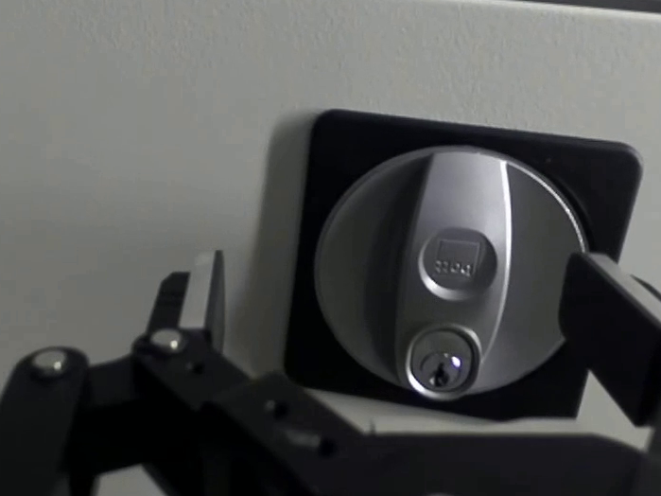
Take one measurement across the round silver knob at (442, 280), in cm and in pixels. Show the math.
Physical size ≈ 7.2 cm
Opposite edges: (415, 391), (476, 148)
Size in the image = sqrt((476 - 415)^2 + (391 - 148)^2) = 251 px
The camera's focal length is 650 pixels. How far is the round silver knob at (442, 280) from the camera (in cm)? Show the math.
Depth = focal length * physical size / size in the image = 650 * 7.2 / 251 = 18.6 cm
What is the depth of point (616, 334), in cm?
13.8
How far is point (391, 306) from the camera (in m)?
0.191
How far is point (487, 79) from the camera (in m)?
0.186
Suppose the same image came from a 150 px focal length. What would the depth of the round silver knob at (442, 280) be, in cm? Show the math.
Depth = focal length * physical size / size in the image = 150 * 7.2 / 251 = 4.3 cm
